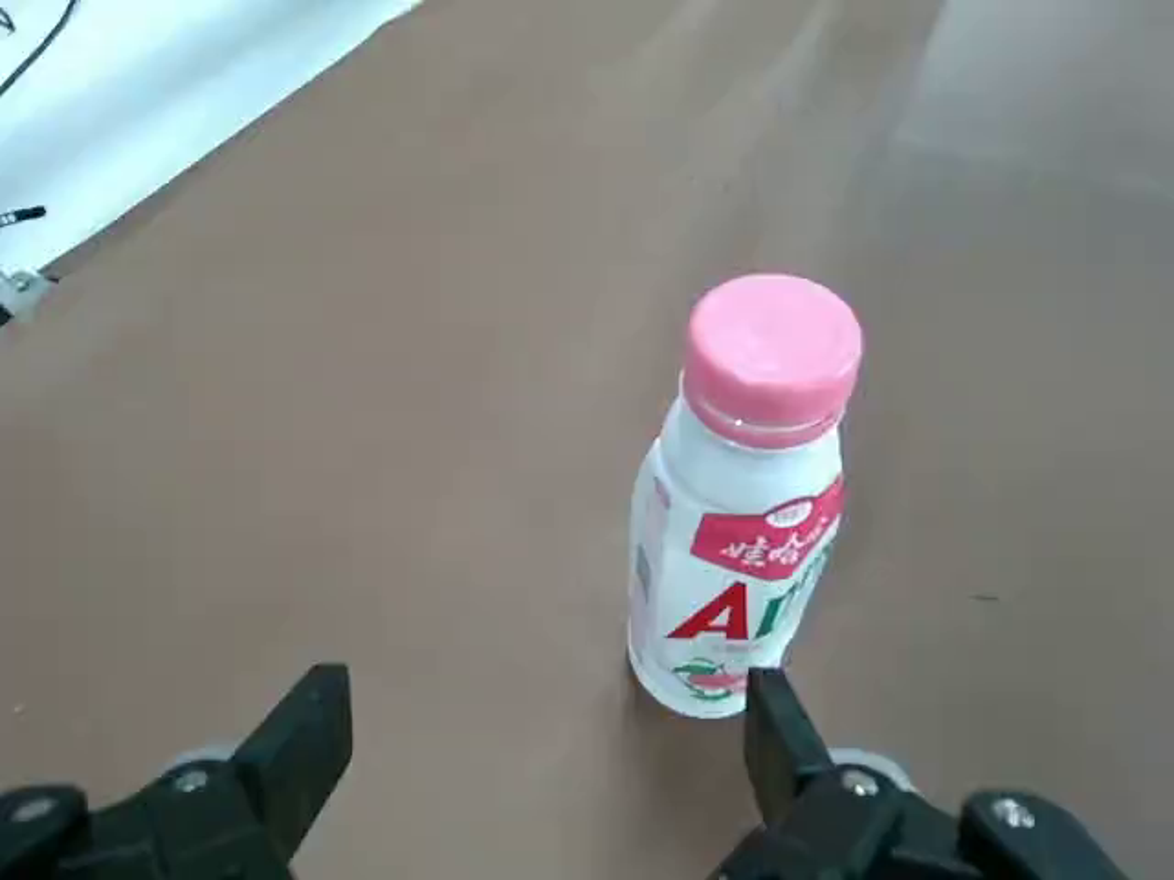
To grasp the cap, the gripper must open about four centimetres.
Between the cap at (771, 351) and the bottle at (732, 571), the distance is seven centimetres.
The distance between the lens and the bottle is twenty centimetres.
